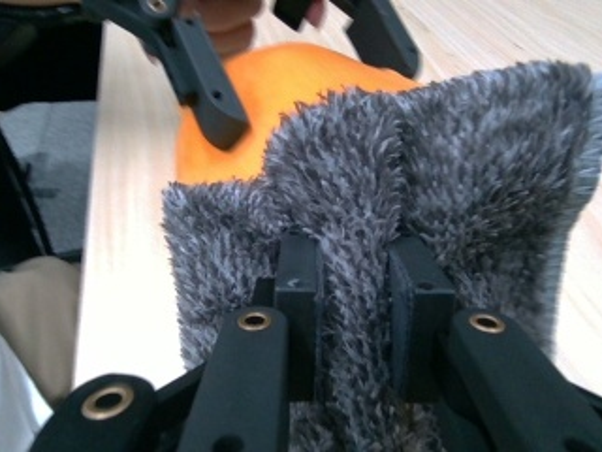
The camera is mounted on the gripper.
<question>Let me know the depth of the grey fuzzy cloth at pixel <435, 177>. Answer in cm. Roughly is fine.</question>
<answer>9</answer>
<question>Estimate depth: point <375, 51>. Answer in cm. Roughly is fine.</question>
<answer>17</answer>
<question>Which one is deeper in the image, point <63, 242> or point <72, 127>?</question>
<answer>point <72, 127></answer>
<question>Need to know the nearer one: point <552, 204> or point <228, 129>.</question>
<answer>point <552, 204></answer>
